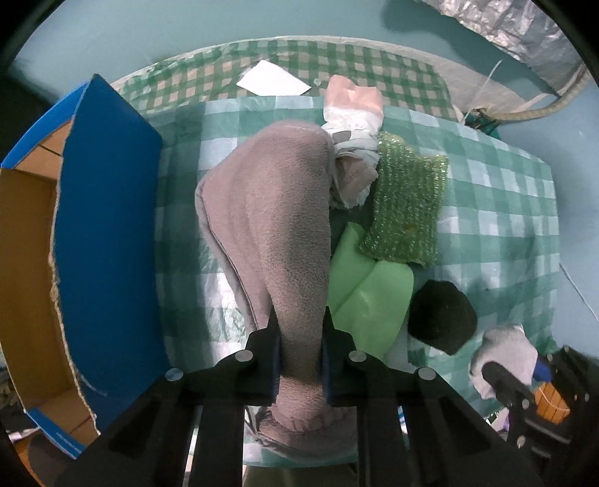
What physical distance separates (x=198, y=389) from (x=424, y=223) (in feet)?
0.631

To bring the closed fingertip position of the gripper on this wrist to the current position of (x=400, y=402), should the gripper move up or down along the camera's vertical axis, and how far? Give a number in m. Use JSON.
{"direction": "down", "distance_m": 0.018}

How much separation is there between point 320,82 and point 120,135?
23.77 inches

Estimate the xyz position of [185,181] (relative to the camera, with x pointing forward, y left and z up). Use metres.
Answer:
(0.179, 0.100, 0.063)

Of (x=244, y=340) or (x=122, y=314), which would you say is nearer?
(x=122, y=314)

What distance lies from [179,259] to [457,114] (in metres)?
1.074

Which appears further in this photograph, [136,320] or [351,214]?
[351,214]

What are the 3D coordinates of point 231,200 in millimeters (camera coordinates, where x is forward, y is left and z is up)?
(136, 42, 32)

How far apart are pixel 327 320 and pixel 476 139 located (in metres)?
0.280

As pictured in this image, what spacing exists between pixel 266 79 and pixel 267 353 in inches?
26.85

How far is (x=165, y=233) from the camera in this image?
0.581 feet

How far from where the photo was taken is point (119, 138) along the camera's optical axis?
113 mm

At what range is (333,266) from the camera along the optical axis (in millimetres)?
177

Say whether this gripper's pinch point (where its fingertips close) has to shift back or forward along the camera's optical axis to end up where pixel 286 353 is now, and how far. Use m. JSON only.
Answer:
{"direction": "back", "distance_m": 0.036}

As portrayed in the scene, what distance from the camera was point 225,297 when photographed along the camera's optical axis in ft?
0.585

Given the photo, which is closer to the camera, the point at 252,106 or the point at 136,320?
the point at 136,320

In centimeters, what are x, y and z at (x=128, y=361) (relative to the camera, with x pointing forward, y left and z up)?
(11.3, 11.8, -7.6)

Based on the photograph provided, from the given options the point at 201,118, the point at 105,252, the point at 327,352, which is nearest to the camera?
the point at 327,352

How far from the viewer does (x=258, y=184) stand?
0.117 metres

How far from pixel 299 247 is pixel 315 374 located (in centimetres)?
5.9

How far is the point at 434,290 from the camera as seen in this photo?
0.492 feet

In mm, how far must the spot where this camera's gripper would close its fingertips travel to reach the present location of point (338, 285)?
57

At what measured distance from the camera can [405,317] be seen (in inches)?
7.17

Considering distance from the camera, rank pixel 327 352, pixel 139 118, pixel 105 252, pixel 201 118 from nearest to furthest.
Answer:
1. pixel 327 352
2. pixel 105 252
3. pixel 139 118
4. pixel 201 118

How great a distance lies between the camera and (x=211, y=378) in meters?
0.065

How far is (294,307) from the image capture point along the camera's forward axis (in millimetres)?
97

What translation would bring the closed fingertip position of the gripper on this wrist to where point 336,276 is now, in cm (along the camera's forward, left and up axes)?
(4.6, -3.0, 1.6)
